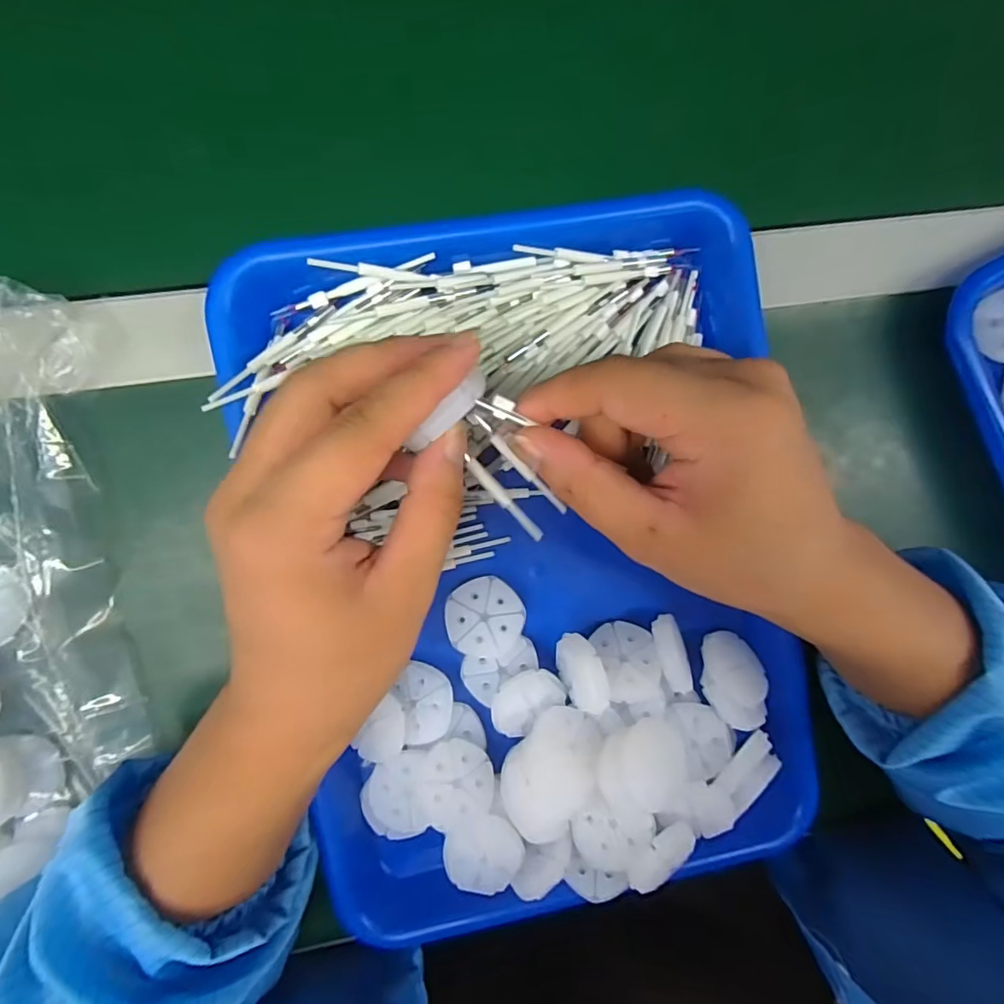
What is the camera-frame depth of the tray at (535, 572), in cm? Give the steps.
Opposite edges: (457, 220), (563, 911)
True size across the view ≈ 33.2 cm
Size in the image = √((563 - 457)² + (911 - 220)²) = 699 px
Focal length ≈ 540 px
Distance from the camera = focal length · true size / size in the image = 540 · 33.2 / 699 = 25.6 cm
